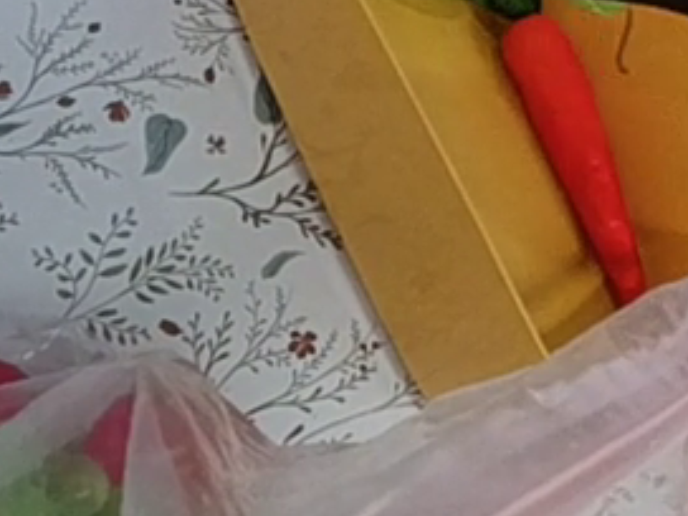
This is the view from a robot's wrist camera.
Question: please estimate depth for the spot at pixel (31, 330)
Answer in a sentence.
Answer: The camera sees the spot at pixel (31, 330) at a depth of 0.341 meters.

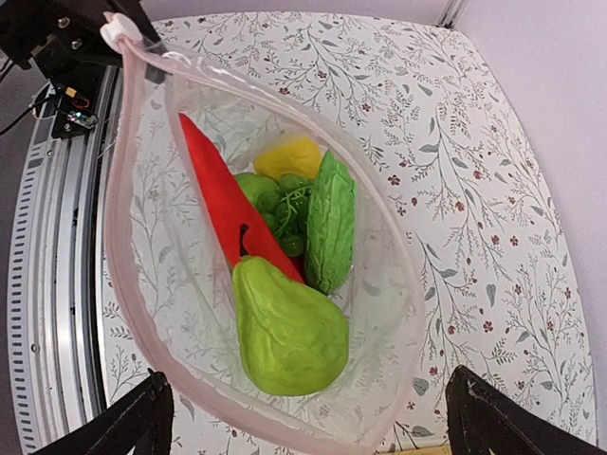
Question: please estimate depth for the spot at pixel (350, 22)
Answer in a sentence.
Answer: The camera sees the spot at pixel (350, 22) at a depth of 0.546 meters.

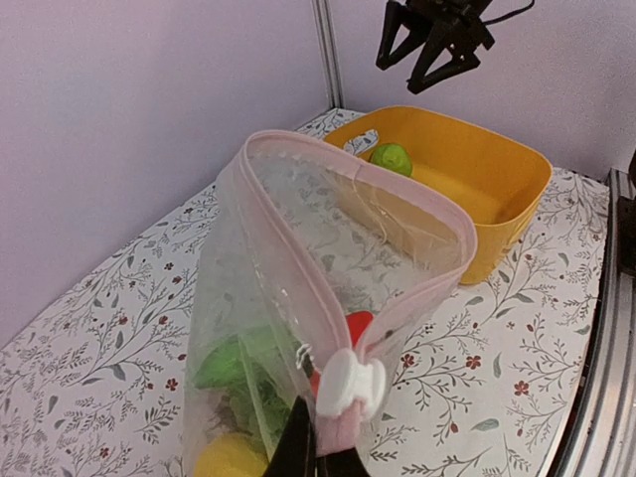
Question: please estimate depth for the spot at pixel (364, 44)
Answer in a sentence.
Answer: The camera sees the spot at pixel (364, 44) at a depth of 0.756 meters.

